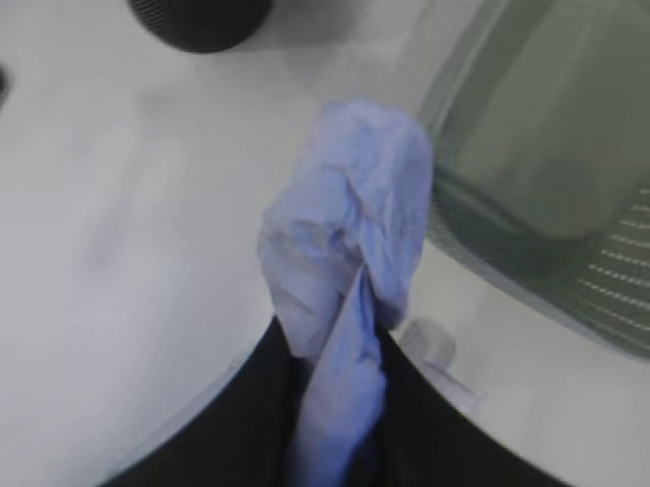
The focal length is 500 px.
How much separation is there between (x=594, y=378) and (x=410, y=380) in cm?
25.6

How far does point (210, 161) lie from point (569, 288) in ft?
0.67

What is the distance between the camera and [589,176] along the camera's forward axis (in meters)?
0.28

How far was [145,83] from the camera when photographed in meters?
0.26

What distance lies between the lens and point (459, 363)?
28.2 cm

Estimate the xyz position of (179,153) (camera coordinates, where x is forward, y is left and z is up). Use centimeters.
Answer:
(26.1, 7.7, 3.7)

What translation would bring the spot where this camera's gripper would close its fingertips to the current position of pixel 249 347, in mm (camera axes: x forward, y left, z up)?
(145, 40, -40)

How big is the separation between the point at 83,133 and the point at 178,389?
0.459ft

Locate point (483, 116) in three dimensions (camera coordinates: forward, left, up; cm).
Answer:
(27.5, -8.6, 6.0)

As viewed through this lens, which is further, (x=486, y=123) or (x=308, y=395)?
(x=486, y=123)

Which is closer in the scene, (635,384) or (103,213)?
(103,213)

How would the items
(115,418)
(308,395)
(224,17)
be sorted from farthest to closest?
1. (115,418)
2. (224,17)
3. (308,395)

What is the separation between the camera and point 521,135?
278 mm

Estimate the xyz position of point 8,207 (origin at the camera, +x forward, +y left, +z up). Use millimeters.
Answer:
(250, 158, 9)

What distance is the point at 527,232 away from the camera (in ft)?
0.92

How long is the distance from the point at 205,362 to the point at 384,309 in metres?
0.18

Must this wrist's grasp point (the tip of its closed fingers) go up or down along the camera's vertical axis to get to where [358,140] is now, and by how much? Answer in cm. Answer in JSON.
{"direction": "up", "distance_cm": 4.3}

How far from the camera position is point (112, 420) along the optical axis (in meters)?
0.26

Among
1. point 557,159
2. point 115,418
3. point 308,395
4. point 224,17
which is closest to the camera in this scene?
point 308,395

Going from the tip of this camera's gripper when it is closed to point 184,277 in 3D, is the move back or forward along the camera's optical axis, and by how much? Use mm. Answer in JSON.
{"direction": "forward", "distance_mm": 141}

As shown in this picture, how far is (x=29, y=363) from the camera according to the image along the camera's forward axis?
25.2 centimetres

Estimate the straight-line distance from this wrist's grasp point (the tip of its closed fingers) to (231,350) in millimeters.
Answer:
158

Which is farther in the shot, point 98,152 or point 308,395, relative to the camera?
point 98,152

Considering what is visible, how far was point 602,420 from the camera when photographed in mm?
292

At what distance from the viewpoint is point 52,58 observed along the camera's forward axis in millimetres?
252

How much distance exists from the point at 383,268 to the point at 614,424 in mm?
271

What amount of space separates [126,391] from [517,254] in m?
0.22
